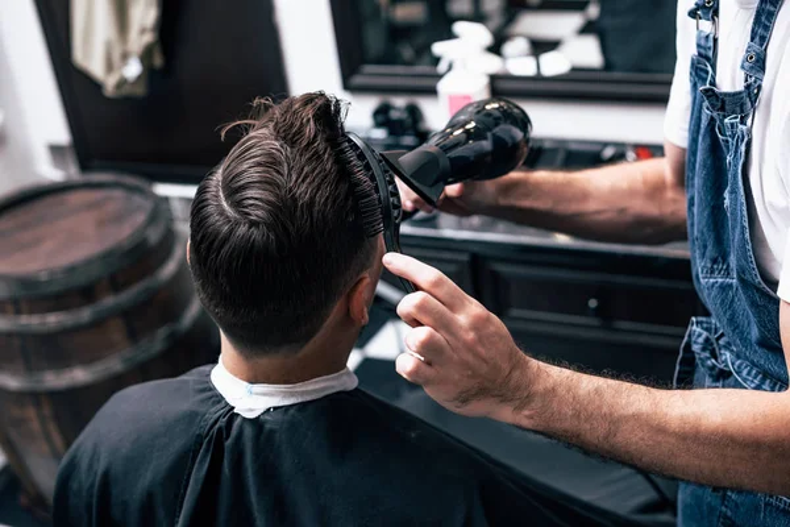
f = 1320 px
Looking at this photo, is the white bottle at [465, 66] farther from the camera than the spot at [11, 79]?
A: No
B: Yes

A

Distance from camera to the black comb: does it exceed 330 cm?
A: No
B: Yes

A

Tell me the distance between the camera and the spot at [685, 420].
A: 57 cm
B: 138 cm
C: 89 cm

B

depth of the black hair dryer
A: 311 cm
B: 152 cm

B

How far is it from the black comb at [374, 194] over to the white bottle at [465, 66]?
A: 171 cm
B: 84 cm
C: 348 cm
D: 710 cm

B

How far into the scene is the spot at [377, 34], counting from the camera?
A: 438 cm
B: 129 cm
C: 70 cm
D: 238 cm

D

